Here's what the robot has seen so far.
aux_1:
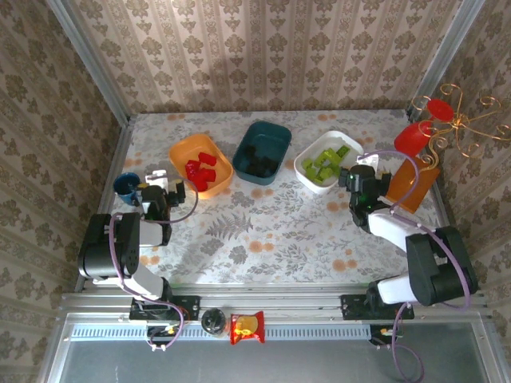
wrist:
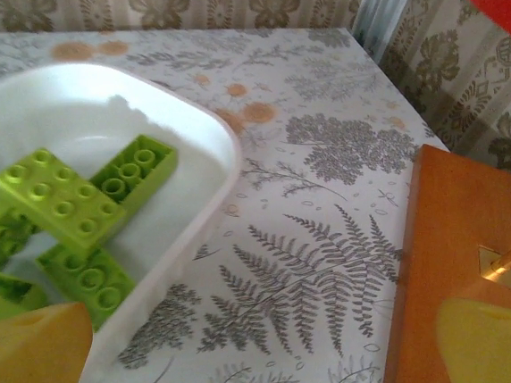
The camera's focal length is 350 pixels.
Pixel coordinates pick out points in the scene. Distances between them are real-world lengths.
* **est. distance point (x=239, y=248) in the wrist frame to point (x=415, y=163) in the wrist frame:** 18 cm.
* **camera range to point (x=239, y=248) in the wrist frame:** 24 cm.
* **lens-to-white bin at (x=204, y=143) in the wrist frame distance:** 24 cm.
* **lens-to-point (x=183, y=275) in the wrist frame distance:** 22 cm.
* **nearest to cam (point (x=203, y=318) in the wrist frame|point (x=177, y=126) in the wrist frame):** Point (x=203, y=318) in the wrist frame.
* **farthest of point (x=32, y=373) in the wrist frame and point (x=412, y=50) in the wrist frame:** Point (x=412, y=50) in the wrist frame.
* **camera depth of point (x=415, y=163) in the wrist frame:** 31 cm.
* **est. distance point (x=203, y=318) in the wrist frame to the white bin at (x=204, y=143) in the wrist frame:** 11 cm.
